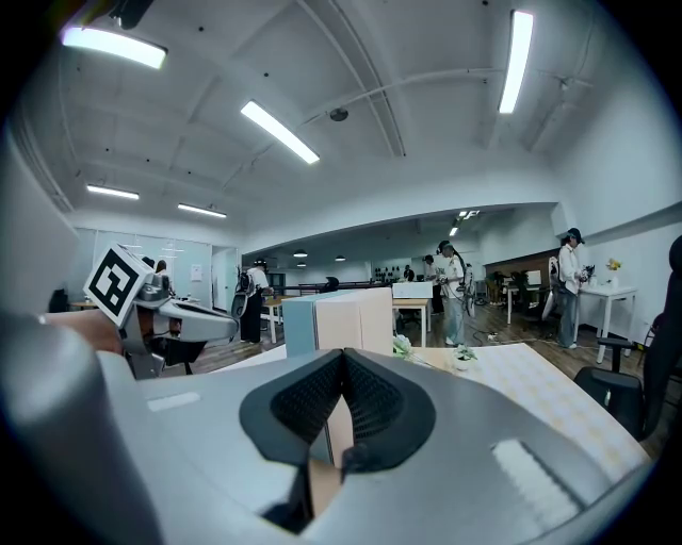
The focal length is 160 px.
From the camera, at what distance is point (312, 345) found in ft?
0.67

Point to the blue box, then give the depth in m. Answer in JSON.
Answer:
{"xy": [296, 324], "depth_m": 0.218}

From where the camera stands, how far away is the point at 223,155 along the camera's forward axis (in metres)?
2.40

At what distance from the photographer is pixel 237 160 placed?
262.0 cm

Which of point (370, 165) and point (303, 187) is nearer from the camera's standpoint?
point (370, 165)

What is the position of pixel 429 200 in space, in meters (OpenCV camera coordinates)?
(1.418, -1.157, 2.351)

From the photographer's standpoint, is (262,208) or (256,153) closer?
(256,153)

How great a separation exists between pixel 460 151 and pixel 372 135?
1.58m

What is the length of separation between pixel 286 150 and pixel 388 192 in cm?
211.6

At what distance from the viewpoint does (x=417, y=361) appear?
1.822ft

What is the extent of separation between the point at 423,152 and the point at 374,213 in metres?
1.47

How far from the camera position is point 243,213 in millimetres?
4822

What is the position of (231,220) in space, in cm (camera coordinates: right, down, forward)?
(-362.1, -162.0, 449.5)

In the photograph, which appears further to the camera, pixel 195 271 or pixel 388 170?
pixel 195 271

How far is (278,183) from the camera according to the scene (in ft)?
11.87

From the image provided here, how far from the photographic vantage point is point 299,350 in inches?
8.46

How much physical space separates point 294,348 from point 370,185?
125.53 inches

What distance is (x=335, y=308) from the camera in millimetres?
195

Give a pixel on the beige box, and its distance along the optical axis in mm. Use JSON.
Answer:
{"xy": [351, 316], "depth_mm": 189}
